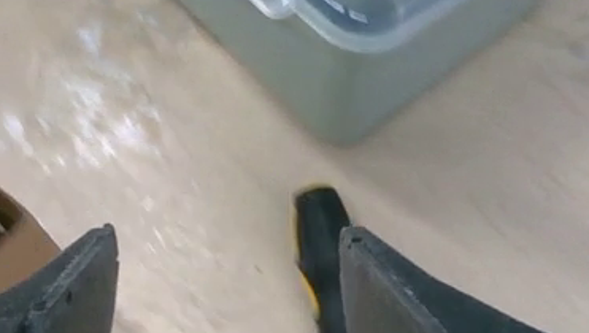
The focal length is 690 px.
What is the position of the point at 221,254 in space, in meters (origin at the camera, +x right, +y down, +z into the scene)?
(-0.036, 0.042, 0.339)

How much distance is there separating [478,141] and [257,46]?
130 mm

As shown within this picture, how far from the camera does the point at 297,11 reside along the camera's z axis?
273mm

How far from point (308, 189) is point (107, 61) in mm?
150

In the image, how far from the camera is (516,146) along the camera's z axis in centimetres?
38.0

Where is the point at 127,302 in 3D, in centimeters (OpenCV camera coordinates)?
(-7.9, 6.3, 32.5)

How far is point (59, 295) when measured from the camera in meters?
0.099

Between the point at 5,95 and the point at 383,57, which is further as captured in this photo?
the point at 5,95

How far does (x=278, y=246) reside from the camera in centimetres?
34.3

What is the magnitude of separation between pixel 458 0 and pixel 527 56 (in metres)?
0.149

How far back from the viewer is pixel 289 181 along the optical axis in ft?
1.185

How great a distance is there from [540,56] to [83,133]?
0.266 m

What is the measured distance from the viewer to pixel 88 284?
0.384 feet

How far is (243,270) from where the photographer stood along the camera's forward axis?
1.103 feet

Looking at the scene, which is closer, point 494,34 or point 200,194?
point 200,194

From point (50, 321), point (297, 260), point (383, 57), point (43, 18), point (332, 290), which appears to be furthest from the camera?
point (43, 18)

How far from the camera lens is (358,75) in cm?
29.7

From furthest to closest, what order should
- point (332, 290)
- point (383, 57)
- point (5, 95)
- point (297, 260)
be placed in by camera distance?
1. point (5, 95)
2. point (297, 260)
3. point (332, 290)
4. point (383, 57)

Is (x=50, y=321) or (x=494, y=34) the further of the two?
(x=494, y=34)

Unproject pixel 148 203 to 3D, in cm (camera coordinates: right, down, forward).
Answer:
(-7.5, 1.9, 35.0)

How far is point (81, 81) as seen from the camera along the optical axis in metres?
0.384

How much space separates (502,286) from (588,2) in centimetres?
20.3

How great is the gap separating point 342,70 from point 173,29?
15.0 centimetres
